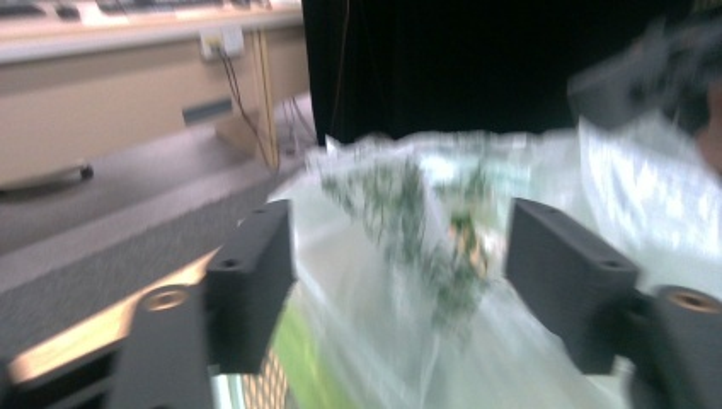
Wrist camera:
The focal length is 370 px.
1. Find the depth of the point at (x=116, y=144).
Its depth is about 1.375m.
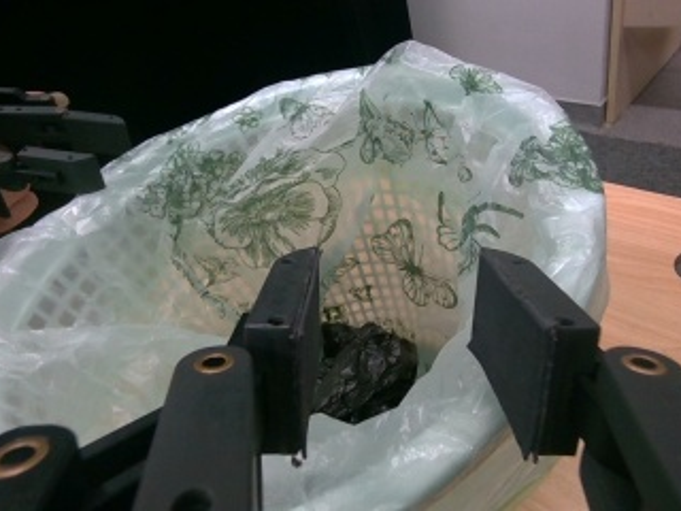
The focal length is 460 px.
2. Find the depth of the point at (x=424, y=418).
Its depth is about 0.132m.
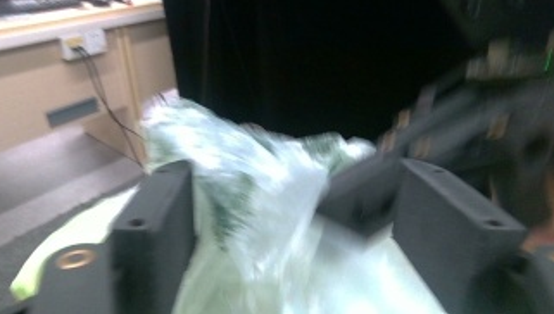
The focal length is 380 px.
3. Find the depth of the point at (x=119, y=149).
Its depth is about 1.973m.
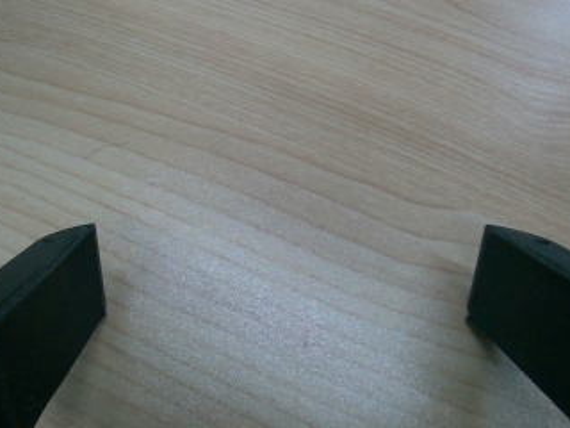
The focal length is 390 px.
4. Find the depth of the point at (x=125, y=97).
Its depth is about 0.131m.
